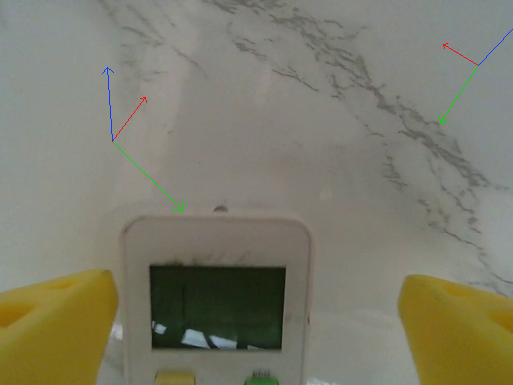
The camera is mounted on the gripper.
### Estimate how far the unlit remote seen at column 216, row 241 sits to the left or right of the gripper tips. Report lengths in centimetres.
Left 1.2 cm

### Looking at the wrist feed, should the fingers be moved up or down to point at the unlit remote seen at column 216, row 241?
Up

